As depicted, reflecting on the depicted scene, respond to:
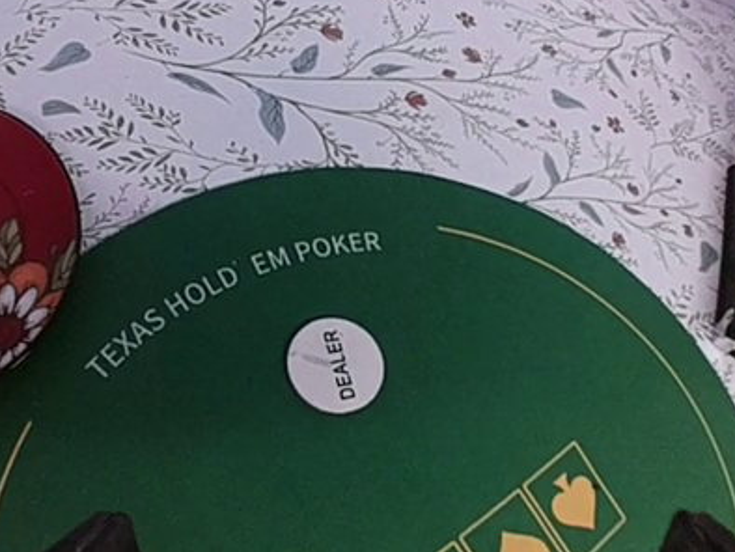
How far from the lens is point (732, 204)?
0.452 meters

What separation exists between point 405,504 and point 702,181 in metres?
0.363

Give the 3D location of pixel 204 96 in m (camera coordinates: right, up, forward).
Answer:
(-0.095, 0.103, 0.349)

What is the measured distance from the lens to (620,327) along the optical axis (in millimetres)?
369

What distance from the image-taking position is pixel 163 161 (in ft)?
1.058

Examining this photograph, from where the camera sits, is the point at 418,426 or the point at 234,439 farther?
the point at 418,426

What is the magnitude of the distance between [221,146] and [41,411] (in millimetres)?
169

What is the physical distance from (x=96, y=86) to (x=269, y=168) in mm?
113

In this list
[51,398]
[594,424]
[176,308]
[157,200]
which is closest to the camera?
[51,398]

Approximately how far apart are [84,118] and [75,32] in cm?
6.7

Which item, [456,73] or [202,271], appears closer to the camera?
[202,271]

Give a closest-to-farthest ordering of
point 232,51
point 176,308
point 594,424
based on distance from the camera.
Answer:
point 176,308 → point 594,424 → point 232,51

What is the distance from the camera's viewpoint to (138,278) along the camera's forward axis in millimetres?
290

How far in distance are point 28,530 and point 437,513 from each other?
183 mm

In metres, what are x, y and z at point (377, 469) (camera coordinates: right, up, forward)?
(0.004, -0.090, 0.288)

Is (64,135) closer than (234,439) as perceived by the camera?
No

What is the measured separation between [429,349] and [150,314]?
0.457 feet

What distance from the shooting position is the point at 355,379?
0.987 ft

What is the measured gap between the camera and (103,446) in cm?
25.3

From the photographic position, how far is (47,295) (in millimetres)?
259

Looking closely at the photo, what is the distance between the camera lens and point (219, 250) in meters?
0.309

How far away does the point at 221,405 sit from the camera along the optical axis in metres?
0.278

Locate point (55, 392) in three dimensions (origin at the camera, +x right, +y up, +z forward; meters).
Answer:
(-0.137, -0.053, 0.255)
